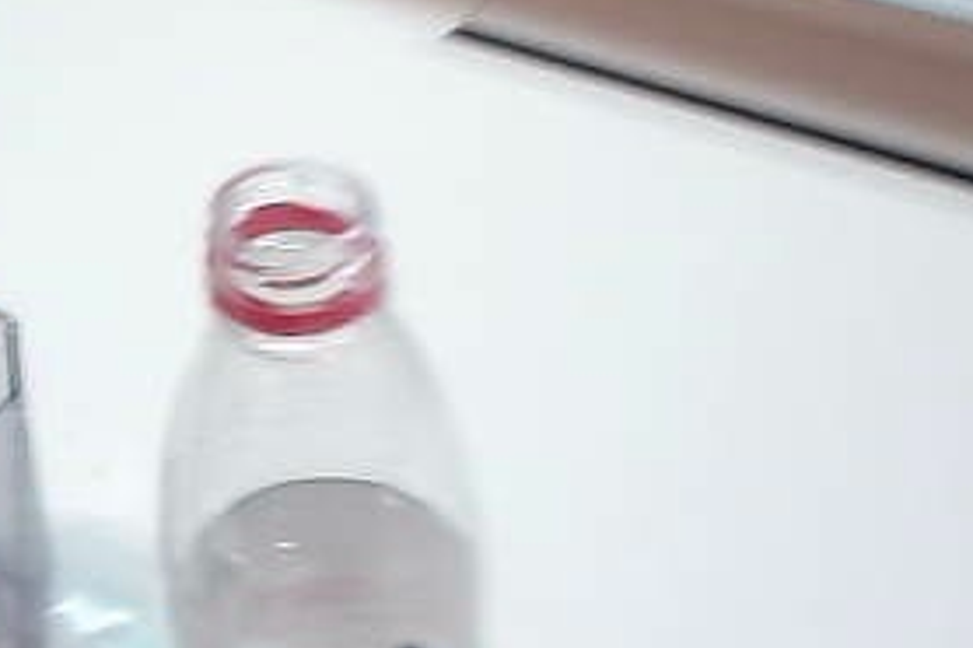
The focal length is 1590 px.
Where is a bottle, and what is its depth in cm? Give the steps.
Position in the image: (313, 481)
Edges: (164, 559), (472, 538)
Size in the image = √((472 − 164)² + (559 − 538)²) = 309 px
Physical size ≈ 5.8 cm
Distance from the camera = focal length × physical size / size in the image = 1590 × 5.8 / 309 = 29.8 cm
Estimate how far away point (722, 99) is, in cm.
71.3
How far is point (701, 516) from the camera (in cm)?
50.3
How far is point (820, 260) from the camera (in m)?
0.611
